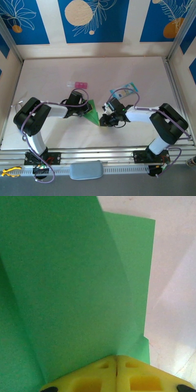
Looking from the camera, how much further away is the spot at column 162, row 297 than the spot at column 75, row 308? 4.0 centimetres
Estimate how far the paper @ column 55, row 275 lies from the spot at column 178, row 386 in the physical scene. 5.5 centimetres
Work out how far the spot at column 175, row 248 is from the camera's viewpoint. 11.1 centimetres
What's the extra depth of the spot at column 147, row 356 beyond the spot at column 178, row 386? 5.3 centimetres
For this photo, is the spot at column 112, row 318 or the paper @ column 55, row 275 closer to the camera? the paper @ column 55, row 275
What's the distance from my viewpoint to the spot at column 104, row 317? 8.4 centimetres
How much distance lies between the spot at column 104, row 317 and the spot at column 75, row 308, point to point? 1.7 centimetres
